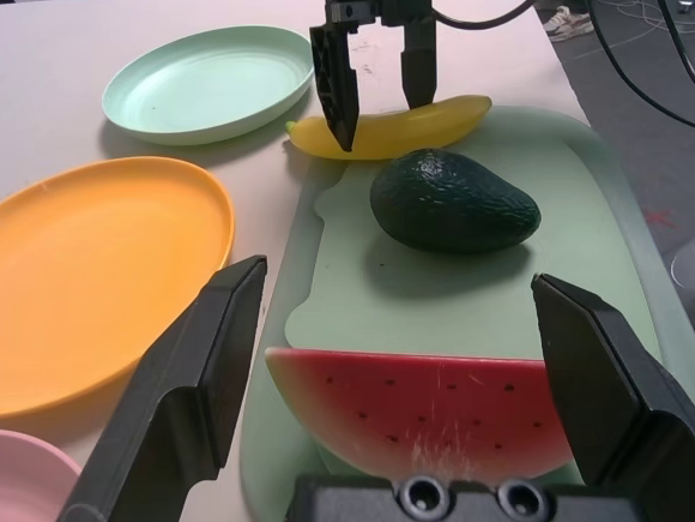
Depth order question: does the spot at <127, 46> come after the spot at <566, 15> going away from the camera? Answer yes or no.
Answer: No
Depth order question: does the spot at <524, 160> come after the spot at <628, 240> going away from the camera? Answer yes or no.
Answer: Yes
Depth order question: does the spot at <67, 426> come after the spot at <140, 394> going away from the camera? Answer yes or no.
Answer: Yes
Range to the spot at <618, 281>?
Answer: 225 mm
